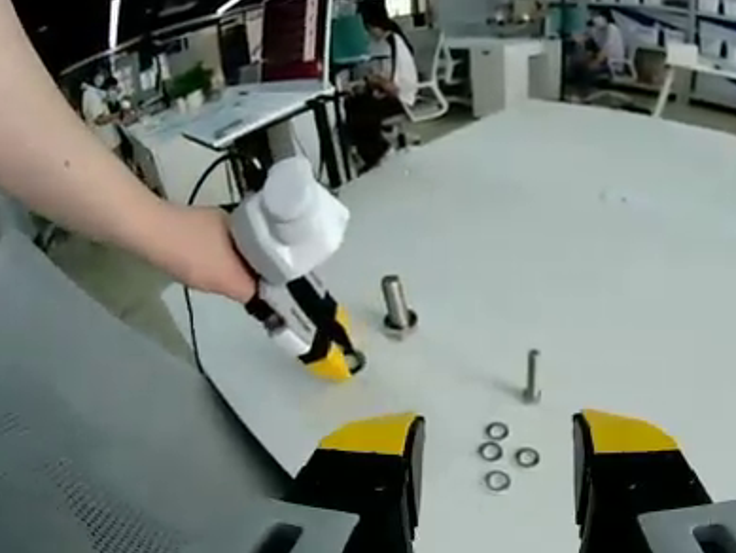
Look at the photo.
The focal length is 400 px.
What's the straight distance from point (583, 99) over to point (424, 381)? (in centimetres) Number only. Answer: 411.6
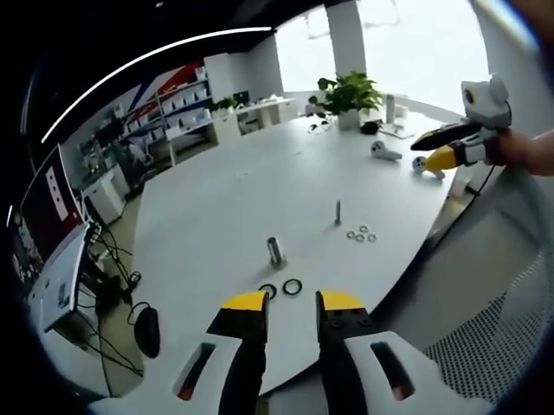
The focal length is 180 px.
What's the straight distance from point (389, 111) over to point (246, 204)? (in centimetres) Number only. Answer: 113.4
